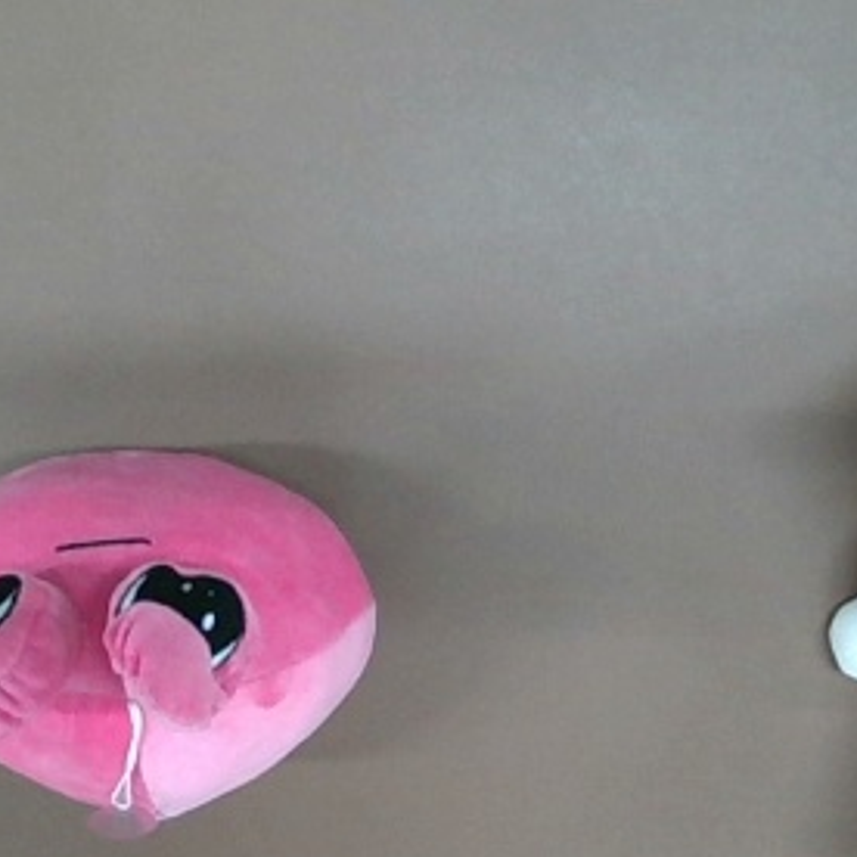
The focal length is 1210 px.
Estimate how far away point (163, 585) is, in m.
0.397
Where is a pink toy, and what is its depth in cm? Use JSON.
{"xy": [135, 625], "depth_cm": 38.5}
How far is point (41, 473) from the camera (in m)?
0.472
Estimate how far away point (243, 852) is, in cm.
59.6
